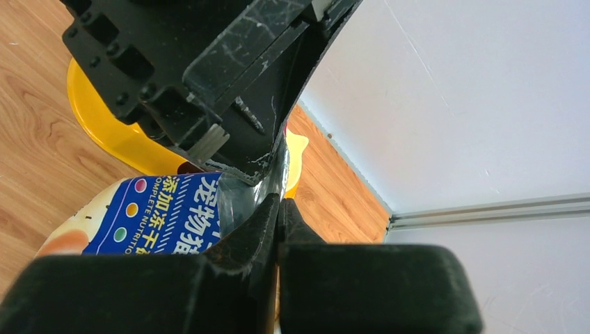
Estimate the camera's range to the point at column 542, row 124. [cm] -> 47.5 centimeters
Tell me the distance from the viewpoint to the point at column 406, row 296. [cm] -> 3.1 centimeters
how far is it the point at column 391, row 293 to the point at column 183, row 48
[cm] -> 6.0 centimeters
